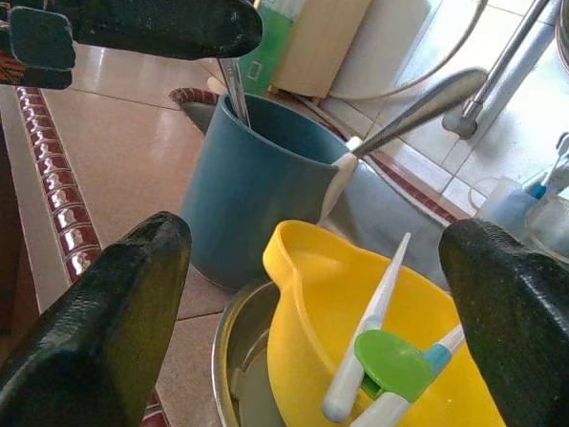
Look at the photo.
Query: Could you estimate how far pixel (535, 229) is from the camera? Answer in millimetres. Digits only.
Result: 443
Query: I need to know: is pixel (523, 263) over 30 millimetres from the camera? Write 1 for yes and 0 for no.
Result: 1
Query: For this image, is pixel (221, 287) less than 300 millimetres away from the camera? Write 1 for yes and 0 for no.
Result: 1
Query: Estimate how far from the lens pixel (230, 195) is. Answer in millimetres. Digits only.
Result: 206
